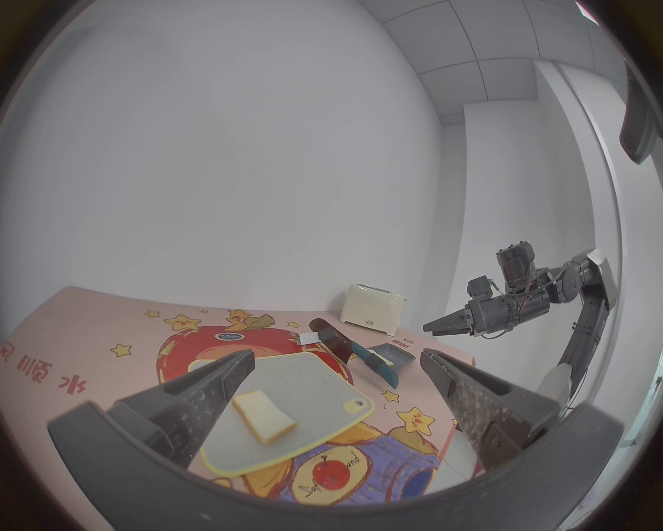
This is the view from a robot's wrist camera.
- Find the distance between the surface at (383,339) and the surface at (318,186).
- About 20.3 in apart.
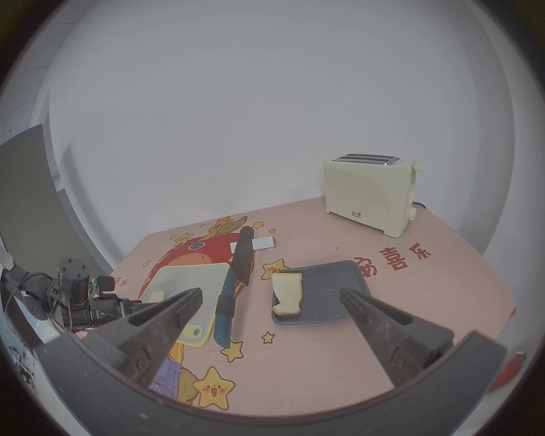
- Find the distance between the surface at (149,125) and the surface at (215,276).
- About 24.3 in apart.
